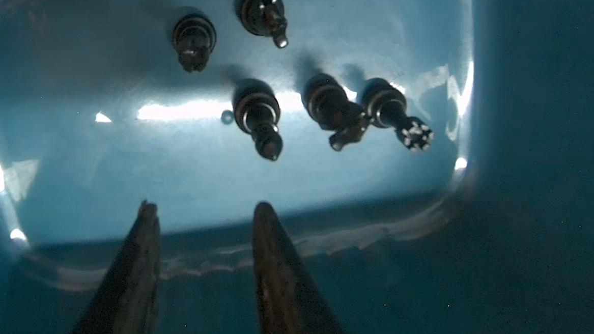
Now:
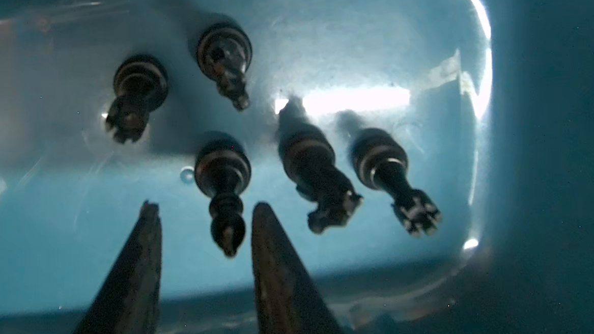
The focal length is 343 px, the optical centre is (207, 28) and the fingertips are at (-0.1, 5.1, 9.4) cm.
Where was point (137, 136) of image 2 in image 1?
[199, 69]
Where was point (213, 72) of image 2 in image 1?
[261, 16]
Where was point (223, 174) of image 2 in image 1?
[259, 109]
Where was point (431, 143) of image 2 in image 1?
[425, 89]
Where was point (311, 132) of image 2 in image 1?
[329, 80]
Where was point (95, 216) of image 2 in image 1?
[149, 151]
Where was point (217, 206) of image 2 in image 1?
[257, 131]
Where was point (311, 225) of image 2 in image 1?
[332, 144]
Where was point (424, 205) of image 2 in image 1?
[420, 127]
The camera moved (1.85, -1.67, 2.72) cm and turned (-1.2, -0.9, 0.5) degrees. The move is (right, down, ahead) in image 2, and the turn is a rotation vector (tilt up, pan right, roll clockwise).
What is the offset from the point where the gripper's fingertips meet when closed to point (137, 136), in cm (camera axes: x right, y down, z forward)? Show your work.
Same point in image 1: (199, 69)
Lens distortion: small
With the camera's turn undone = (199, 69) rotated by (1.2, 0.9, -0.5) degrees = (205, 62)
Disparity in y = 62 - 136 = -74 px
Pixels from centre = 62 - 28 = 34 px
Depth = (focal length · move down - pixels from centre · move ahead) / disparity = (343 · (-1.67) - 34 · 2.72) / (-74) = (-572.81 - 92.48) / (-74) = -665.29 / (-74) = 9.0 cm
Right of the camera = (x - centre x) · depth / focal length = (137 - 207) · 9.0 / 343 = -1.8 cm
Down from the camera = (y - centre y) · depth / focal length = (136 - 28) · 9.0 / 343 = 2.8 cm
From the fingertips = (right, down, depth) - fingertips = (-1.8, 2.8, 9.0) - (-0.1, 5.1, 9.4) = (-1.7, -2.3, -0.4) cm
Between the fingers? no
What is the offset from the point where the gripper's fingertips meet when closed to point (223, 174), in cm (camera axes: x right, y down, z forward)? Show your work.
Same point in image 1: (259, 109)
Lens distortion: small
With the camera's turn undone = (259, 109) rotated by (1.2, 0.9, -0.5) degrees = (265, 101)
Disparity in y = 101 - 174 = -73 px
Pixels from centre = 101 - 28 = 73 px
Depth = (focal length · move down - pixels from centre · move ahead) / disparity = (343 · (-1.67) - 73 · 2.72) / (-73) = (-572.81 - 198.56) / (-73) = -771.37 / (-73) = 10.6 cm
Right of the camera ≈ 0.5 cm
Down from the camera ≈ 4.2 cm
From the fingertips = (right, down, depth) - fingertips = (0.5, 4.2, 10.6) - (-0.1, 5.1, 9.4) = (0.6, -0.9, 1.2) cm
Between the fingers? maybe
